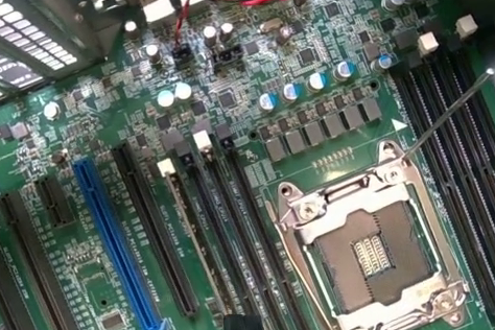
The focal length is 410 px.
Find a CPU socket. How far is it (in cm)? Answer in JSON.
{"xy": [366, 241], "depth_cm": 20.9}
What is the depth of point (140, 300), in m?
0.201
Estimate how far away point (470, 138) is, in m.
0.203
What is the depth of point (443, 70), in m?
0.202
